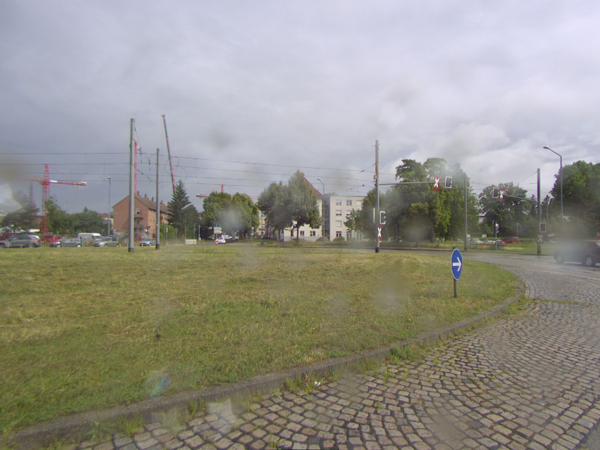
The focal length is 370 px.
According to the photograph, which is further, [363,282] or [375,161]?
[375,161]

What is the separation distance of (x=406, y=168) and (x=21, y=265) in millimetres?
54261

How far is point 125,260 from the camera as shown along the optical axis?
12.7 m

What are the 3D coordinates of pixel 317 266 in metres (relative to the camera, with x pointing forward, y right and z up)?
(11.57, 0.54, -1.25)

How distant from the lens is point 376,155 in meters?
29.3

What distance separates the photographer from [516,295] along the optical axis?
24.7ft

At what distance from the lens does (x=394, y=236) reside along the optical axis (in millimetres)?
69473

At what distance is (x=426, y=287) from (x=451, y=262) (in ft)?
3.49

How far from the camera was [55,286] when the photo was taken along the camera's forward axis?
25.3 ft

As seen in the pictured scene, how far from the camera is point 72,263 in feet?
38.3

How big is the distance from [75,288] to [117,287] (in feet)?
2.72

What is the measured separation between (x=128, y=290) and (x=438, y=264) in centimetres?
1137

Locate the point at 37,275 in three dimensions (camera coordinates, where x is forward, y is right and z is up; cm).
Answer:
(900, -636, -117)

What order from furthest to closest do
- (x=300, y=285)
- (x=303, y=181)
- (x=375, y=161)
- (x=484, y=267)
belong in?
1. (x=303, y=181)
2. (x=375, y=161)
3. (x=484, y=267)
4. (x=300, y=285)

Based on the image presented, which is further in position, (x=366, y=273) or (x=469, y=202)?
(x=469, y=202)

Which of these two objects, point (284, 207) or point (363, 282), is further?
point (284, 207)

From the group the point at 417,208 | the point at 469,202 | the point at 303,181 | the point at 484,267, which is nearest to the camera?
the point at 484,267

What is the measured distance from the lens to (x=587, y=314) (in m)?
6.37

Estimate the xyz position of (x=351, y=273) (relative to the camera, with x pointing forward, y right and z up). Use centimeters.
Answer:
(1045, 147, -131)

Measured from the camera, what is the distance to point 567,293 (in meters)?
8.50

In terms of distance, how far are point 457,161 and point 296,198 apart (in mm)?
26176

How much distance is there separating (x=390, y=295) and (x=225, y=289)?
3.34 metres

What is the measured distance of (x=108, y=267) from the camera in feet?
36.0
